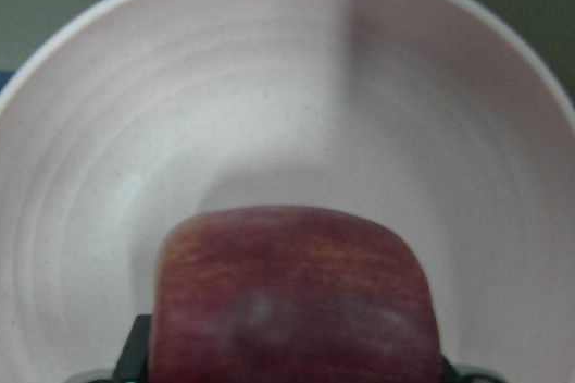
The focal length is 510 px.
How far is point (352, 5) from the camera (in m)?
0.14
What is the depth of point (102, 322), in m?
0.17
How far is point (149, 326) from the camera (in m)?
0.14
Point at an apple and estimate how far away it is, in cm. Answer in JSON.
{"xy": [296, 363], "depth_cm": 10.5}
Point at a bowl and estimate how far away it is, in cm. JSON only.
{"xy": [349, 85], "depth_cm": 15.4}
